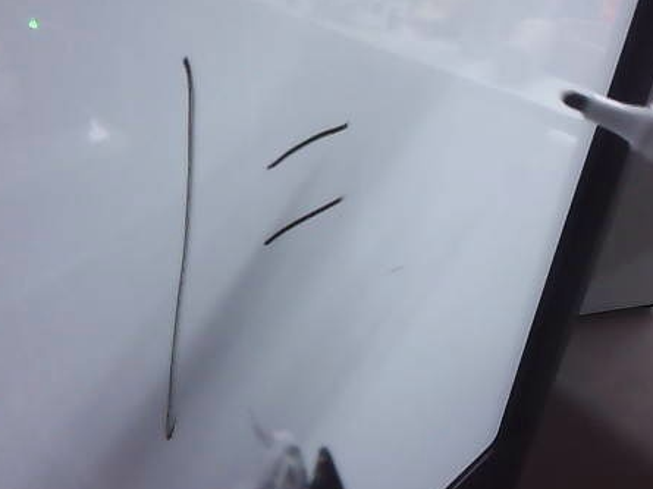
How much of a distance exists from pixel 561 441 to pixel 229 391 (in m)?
1.301

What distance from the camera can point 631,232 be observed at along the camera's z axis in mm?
1523

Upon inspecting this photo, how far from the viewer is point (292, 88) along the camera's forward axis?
0.187 m

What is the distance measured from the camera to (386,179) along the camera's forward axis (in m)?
0.243

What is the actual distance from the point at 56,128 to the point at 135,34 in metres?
0.026

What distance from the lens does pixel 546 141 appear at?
0.330 metres

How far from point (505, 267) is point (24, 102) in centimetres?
28.8

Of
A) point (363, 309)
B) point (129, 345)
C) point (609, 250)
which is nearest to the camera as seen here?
point (129, 345)

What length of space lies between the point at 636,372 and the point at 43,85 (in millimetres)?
1645

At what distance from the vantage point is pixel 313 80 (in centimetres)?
19.1

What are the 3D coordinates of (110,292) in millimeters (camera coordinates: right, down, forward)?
(-56, 12, 178)

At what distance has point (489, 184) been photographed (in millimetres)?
306

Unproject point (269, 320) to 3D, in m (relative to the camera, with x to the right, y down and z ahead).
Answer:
(-0.020, 0.026, 0.233)

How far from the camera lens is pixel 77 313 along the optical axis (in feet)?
0.570

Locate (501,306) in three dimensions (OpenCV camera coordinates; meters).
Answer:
(0.105, 0.037, 0.397)

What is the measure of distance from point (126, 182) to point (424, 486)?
357 mm

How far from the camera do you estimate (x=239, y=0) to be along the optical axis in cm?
16.0

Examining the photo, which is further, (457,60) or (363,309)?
(363,309)

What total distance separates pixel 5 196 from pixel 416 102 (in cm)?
13.8

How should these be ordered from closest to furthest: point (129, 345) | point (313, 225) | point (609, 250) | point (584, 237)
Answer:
point (129, 345)
point (313, 225)
point (584, 237)
point (609, 250)

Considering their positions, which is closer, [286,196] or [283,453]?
[286,196]

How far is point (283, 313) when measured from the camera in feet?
0.781
